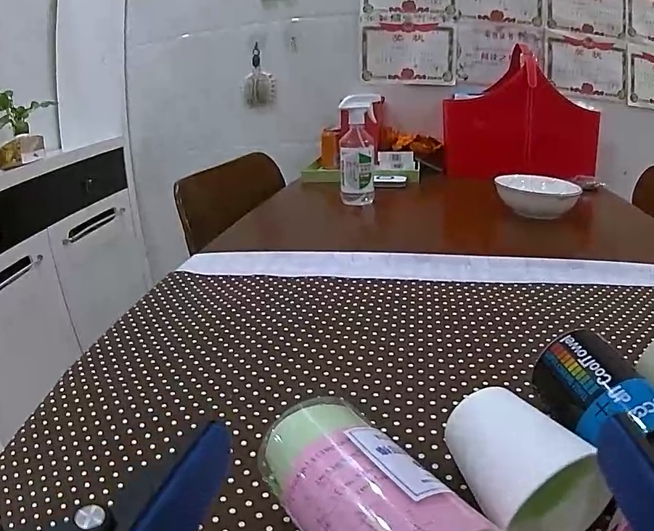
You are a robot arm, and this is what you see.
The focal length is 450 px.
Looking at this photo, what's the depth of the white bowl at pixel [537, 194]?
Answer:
Looking through the camera, the white bowl at pixel [537, 194] is about 72.6 cm away.
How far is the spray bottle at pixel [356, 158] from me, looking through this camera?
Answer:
Relative to the camera, the spray bottle at pixel [356, 158] sits at a depth of 84.5 cm.
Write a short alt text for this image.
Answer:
Cylindrical items lying on a dotted cloth on a table in a room with certificates on the wall.
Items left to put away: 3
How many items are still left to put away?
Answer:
There are 3 items left to put away.
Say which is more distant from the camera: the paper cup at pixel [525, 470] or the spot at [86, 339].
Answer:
Comparing how far the paper cup at pixel [525, 470] and the spot at [86, 339] are from the camera, the farther is the spot at [86, 339].
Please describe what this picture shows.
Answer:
A table partly covered with a dark polka-dot cloth holds several cylindrical items in front, with a spray bottle, a white bowl and a red holder with a handle further back.
